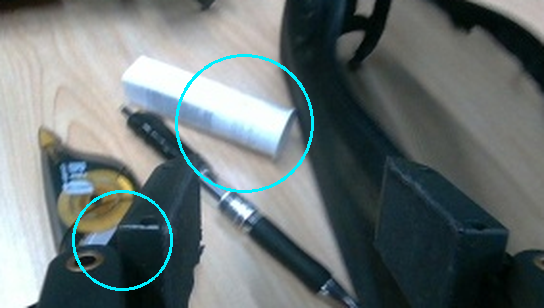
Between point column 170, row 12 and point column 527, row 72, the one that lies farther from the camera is point column 170, row 12.
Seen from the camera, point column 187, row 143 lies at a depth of 0.22 m.
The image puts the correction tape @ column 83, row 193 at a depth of 0.17 m.
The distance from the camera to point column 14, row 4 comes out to 0.27 m.
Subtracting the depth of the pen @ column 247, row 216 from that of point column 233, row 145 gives 0.04 m.
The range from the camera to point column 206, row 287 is 0.17 m.
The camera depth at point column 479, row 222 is 0.07 m.
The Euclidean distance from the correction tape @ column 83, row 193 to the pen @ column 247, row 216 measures 0.07 m.
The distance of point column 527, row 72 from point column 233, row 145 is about 0.13 m.
